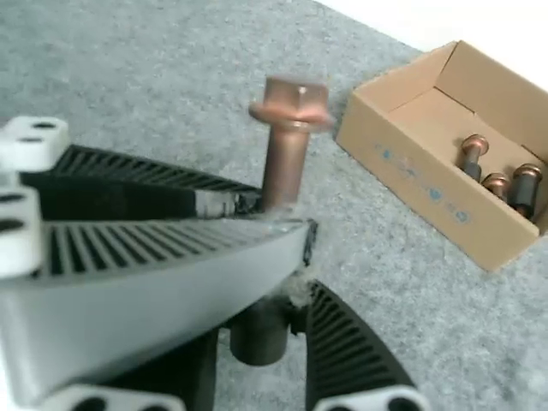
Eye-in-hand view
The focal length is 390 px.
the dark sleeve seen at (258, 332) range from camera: 11.3 cm
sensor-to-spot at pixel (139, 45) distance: 35.7 cm
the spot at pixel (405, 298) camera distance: 24.2 cm
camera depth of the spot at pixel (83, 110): 29.7 cm
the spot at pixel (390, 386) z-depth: 7.7 cm
